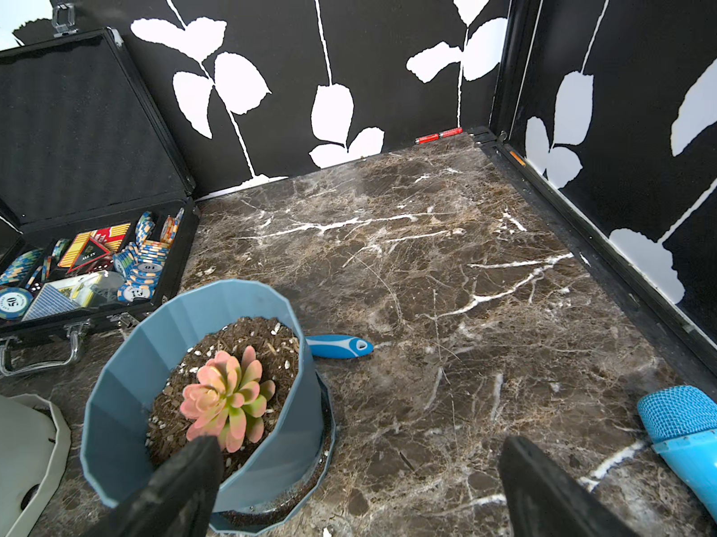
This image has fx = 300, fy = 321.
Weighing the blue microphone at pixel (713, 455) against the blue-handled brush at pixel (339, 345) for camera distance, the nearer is the blue microphone.
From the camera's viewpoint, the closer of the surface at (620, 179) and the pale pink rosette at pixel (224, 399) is the pale pink rosette at pixel (224, 399).
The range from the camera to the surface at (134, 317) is 36.4 centimetres.
